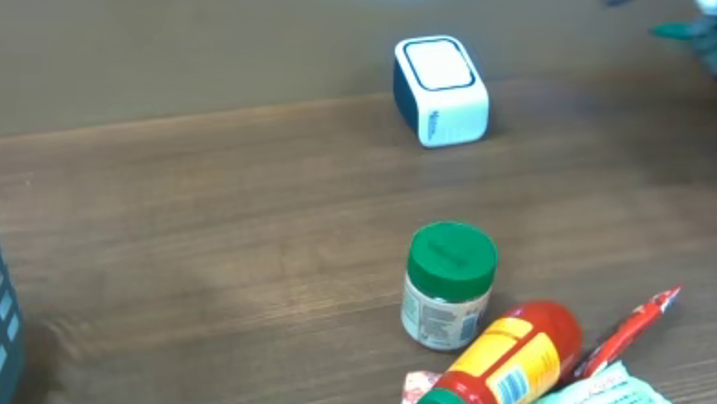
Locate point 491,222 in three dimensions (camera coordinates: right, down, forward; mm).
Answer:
(135, 21, 612)

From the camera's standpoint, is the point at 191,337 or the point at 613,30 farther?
the point at 613,30

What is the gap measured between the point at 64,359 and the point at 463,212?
39.8 cm

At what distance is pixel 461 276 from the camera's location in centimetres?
42.7

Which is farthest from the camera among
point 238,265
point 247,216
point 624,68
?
point 624,68

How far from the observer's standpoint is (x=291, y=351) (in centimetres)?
47.3

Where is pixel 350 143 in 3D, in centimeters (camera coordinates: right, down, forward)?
(-1.1, -7.0, 72.9)

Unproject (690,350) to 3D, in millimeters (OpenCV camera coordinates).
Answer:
(271, 121, 480)

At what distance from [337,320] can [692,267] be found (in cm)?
33.9

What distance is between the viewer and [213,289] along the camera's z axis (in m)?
0.528

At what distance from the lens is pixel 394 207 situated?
0.630m

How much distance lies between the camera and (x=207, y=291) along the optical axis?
0.526 metres

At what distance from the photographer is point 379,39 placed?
31.32 inches

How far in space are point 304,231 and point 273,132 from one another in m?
0.198

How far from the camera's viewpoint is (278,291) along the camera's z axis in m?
0.527

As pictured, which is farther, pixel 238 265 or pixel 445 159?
pixel 445 159

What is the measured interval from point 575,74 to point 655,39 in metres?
0.137

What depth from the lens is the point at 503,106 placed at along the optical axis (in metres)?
0.803

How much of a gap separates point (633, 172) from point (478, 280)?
1.159 ft

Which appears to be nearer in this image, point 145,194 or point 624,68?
point 145,194

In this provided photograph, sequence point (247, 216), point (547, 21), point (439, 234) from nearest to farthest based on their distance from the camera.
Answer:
point (439, 234) < point (247, 216) < point (547, 21)

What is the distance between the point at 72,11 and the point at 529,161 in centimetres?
54.9

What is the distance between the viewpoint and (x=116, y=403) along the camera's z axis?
1.408ft
